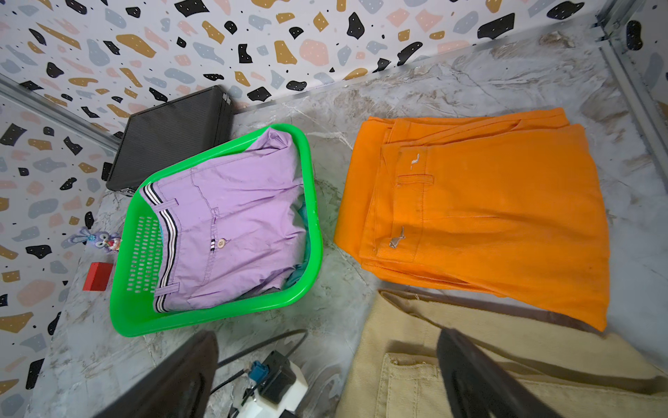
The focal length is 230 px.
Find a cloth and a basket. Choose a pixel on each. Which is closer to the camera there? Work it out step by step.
Cloth: pixel (471, 202), depth ≈ 31.2 cm
Basket: pixel (135, 319), depth ≈ 37.0 cm
Depths: 31.2 < 37.0
Closer to the camera: cloth
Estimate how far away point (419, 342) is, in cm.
30.5
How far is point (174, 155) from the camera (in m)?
0.504
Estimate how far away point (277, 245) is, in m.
0.352
